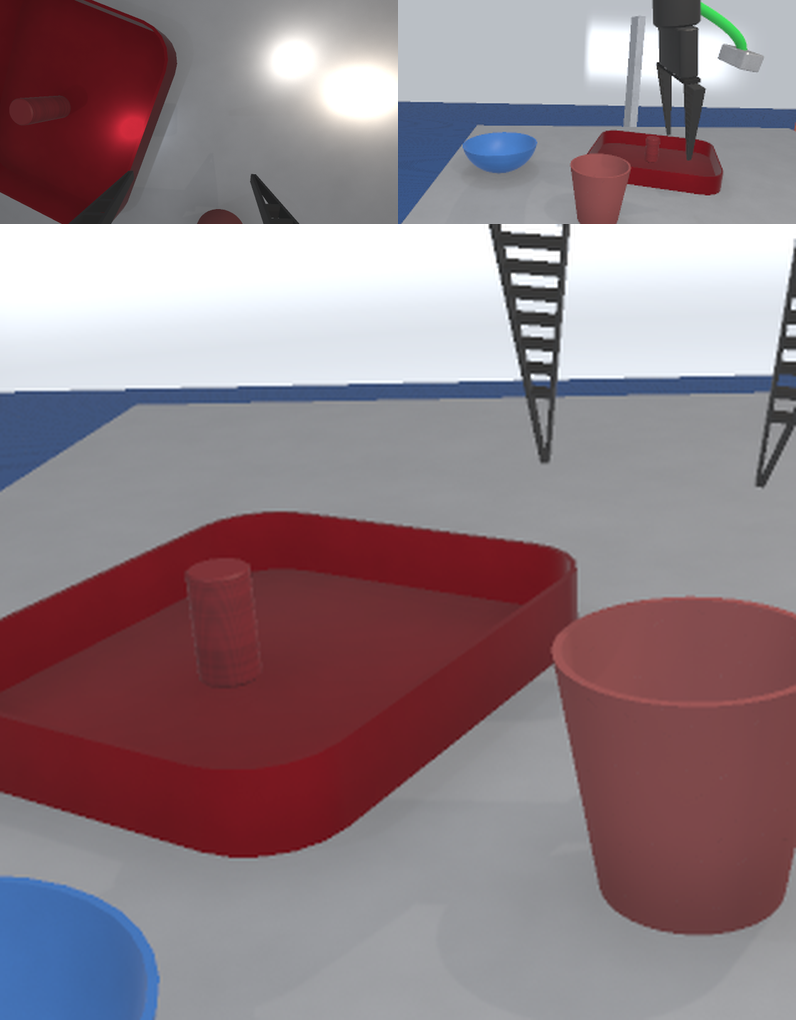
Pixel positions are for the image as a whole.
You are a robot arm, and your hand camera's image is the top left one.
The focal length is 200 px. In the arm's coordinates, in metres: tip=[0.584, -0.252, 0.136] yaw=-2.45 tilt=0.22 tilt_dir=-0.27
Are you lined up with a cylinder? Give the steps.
Cylinder: pixel (38, 109)
Spot straight below the gripper: (208, 136)
Error right in the image ≈ -0.181 m
Error up in the image ≈ 0.031 m
Image right, in the arm's axes = (cos(yaw), sin(yaw)) = (cos(-2.45), sin(-2.45)) = (-0.770, -0.638)
Image up, in the arm's axes = (-sin(yaw), cos(yaw)) = (0.638, -0.770)
Move = error right × image right + error up × image up = -0.181 × (-0.770, -0.638) + 0.031 × (0.638, -0.770) = (0.159, 0.092) m
Goal = tip + move = (0.584, -0.252) + (0.159, 0.092) = (0.743, -0.160) m
Length of the move = √(0.159² + 0.092²) = 0.184 m
Lined up (within 0.02 m)? 0.184 ≥ 0.02, so no
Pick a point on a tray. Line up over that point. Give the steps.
Tray: pixel (97, 91)
Spot straight below the gripper: (208, 136)
Error right in the image ≈ -0.143 m
Error up in the image ≈ 0.051 m
Image right, in the arm's axes = (cos(yaw), sin(yaw)) = (cos(-2.45), sin(-2.45)) = (-0.770, -0.638)
Image up, in the arm's axes = (-sin(yaw), cos(yaw)) = (0.638, -0.770)
Move = error right × image right + error up × image up = -0.143 × (-0.770, -0.638) + 0.051 × (0.638, -0.770) = (0.143, 0.052) m
Goal = tip + move = (0.584, -0.252) + (0.143, 0.052) = (0.727, -0.200) m
Length of the move = √(0.143² + 0.052²) = 0.152 m
Lined up already (within 0.02 m)? 0.152 ≥ 0.02, so no
